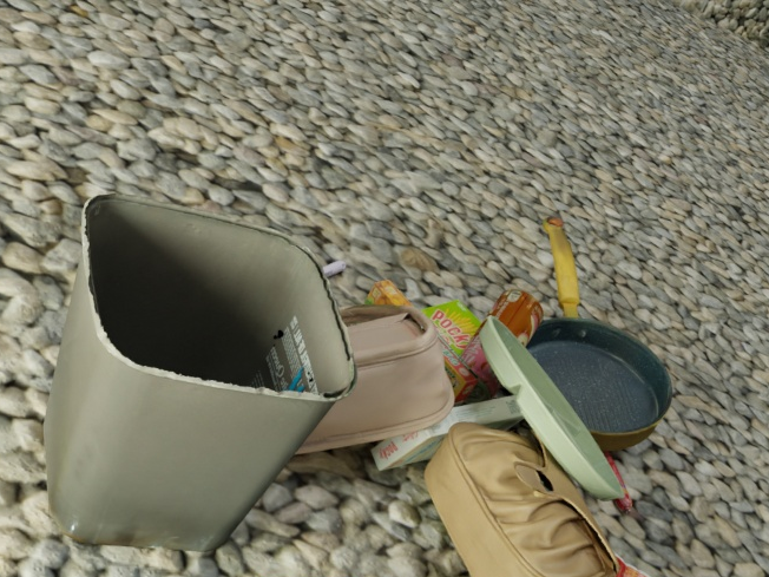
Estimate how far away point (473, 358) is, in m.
1.206
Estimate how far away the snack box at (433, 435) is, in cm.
110.3
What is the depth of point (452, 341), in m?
1.157
